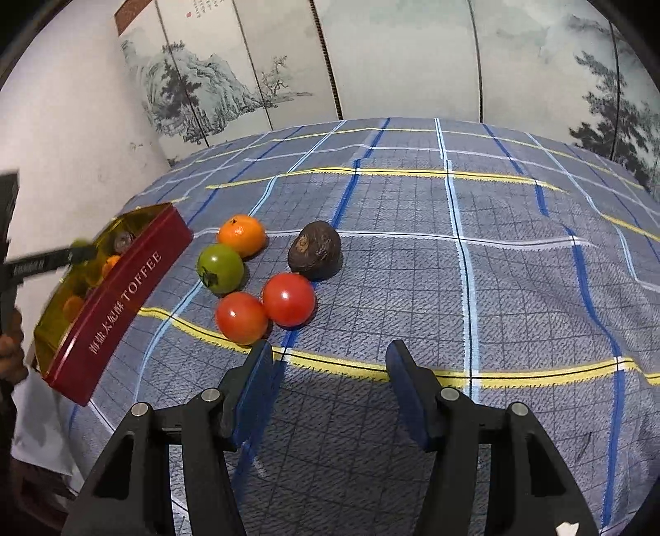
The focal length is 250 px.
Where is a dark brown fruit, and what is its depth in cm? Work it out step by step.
Location: (314, 250)
Opposite edges: (314, 221), (314, 281)
Size in the image = 281 − 221 = 60 px
Physical size ≈ 4.2 cm
Distance = focal length × physical size ÷ size in the image = 250 × 4.2 ÷ 60 = 17.5 cm
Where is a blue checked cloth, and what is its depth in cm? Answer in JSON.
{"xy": [474, 256], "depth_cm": 15.7}
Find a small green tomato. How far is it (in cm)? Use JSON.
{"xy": [220, 268], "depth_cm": 16.4}
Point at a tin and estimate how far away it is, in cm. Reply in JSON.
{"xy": [120, 297], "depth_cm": 17.4}
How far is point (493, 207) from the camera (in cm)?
18.6
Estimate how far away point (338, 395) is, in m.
0.117
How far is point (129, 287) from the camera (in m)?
0.185
